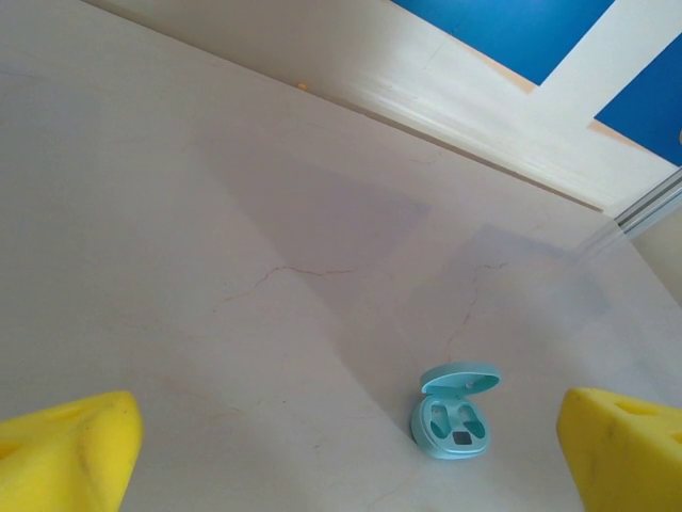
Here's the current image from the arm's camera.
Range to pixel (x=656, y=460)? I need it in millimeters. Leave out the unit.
66
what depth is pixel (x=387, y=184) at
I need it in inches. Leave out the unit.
18.6
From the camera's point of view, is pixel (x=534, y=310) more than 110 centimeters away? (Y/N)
N.
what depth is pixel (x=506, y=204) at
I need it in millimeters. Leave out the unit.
598
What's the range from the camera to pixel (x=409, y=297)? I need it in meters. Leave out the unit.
0.368
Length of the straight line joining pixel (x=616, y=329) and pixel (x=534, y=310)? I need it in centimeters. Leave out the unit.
15.2
